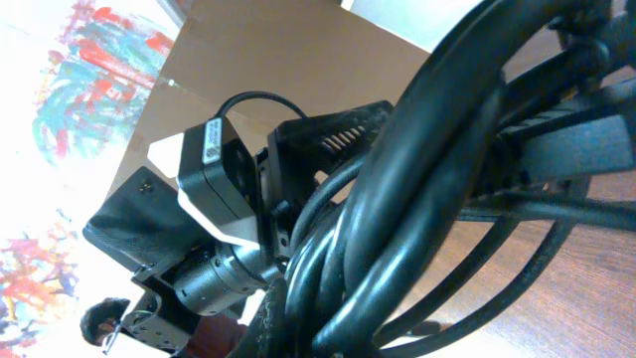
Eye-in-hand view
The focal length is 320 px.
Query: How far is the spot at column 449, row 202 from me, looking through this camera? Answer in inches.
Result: 2.6 inches
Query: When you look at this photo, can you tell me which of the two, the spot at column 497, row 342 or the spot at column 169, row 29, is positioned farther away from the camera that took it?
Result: The spot at column 169, row 29
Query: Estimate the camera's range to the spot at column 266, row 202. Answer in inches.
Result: 8.1 inches
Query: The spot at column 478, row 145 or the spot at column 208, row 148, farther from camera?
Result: The spot at column 208, row 148
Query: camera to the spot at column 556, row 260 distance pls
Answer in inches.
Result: 15.8 inches
